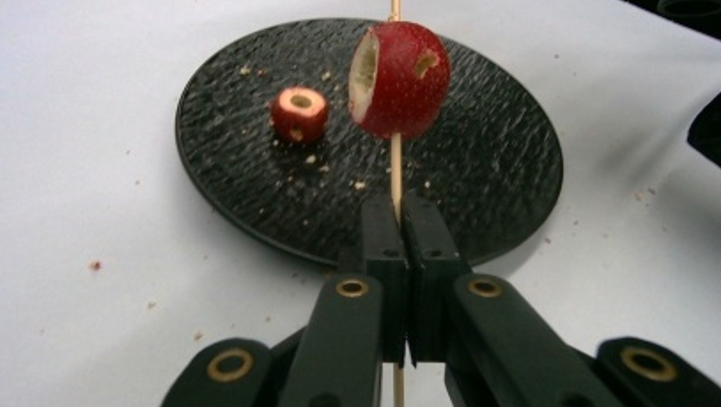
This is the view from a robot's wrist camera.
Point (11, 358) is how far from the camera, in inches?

approx. 5.3 inches

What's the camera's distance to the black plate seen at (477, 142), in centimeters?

approx. 22.5 centimeters

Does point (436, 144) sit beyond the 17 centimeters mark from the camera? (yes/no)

yes

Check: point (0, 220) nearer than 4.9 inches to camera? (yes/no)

no

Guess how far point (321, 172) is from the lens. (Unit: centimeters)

approx. 19.6 centimeters

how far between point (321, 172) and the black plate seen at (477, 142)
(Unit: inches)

approx. 3.7 inches

